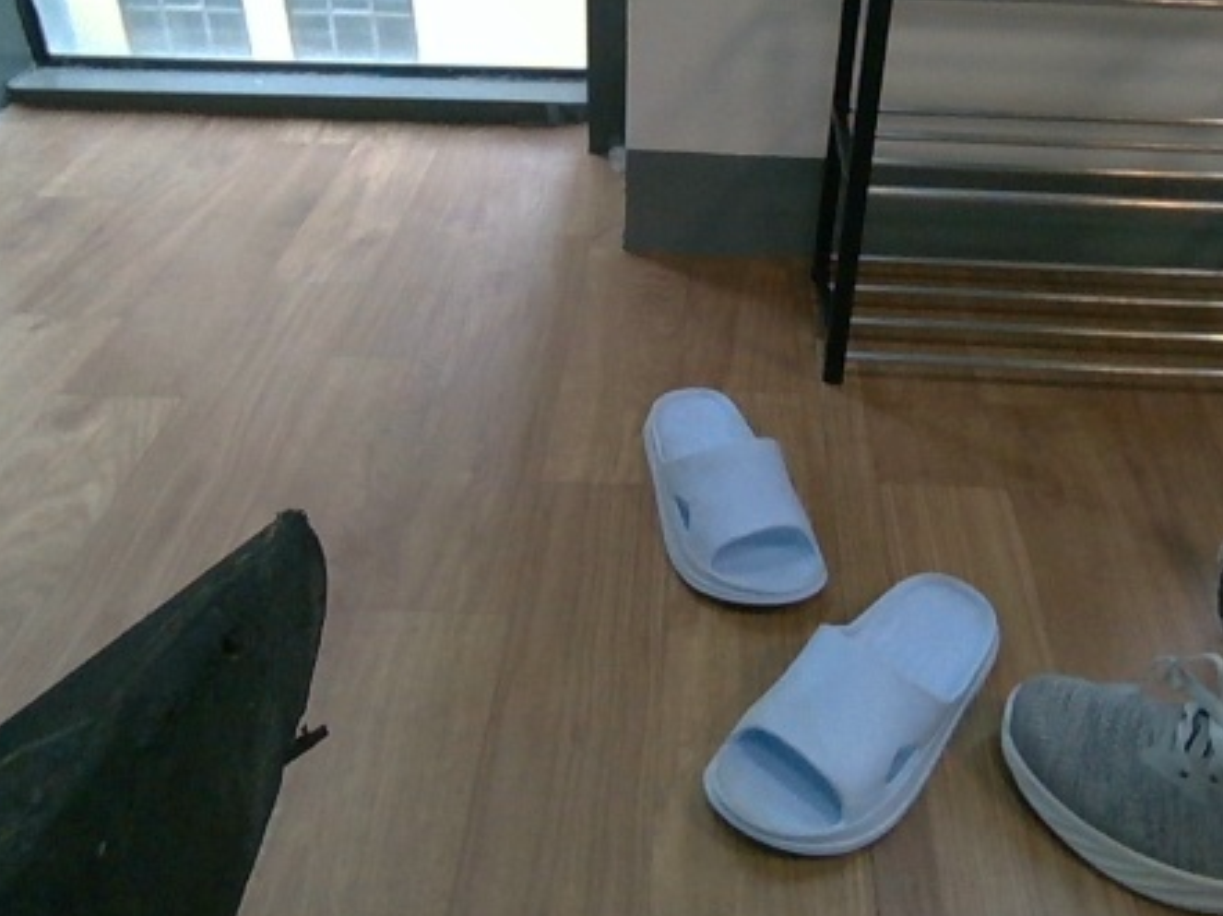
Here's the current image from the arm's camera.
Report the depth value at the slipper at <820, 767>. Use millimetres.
576
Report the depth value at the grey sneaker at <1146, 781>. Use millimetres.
581
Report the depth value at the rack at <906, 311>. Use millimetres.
1012
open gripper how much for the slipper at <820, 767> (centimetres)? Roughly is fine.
9
